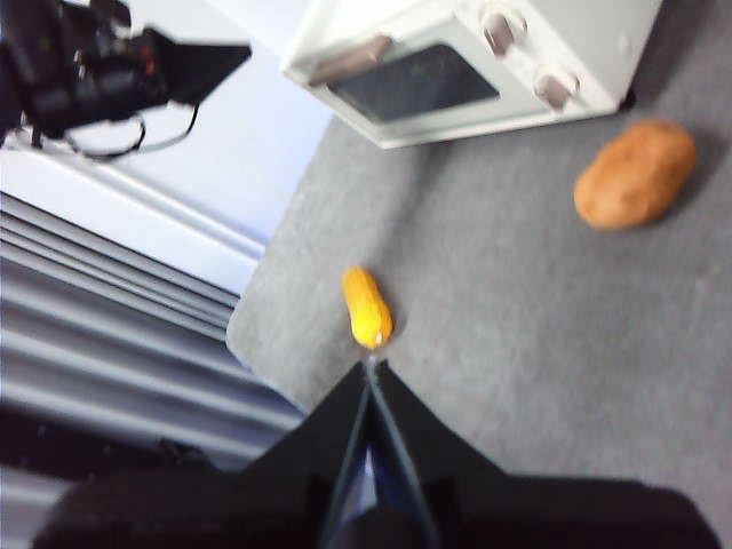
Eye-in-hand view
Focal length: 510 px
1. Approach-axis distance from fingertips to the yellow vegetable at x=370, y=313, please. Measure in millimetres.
The yellow vegetable at x=370, y=313: 396 millimetres.
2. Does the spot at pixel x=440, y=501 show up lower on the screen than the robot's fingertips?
Yes.
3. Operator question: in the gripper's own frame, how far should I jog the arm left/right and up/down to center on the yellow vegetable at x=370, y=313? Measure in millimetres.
It's 4 millimetres to the left and 175 millimetres down.
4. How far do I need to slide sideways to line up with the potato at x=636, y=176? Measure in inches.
7.4 inches to the right, roughly.
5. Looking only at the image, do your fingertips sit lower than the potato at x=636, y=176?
Yes.
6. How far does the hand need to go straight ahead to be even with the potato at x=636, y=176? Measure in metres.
Something like 0.253 metres.
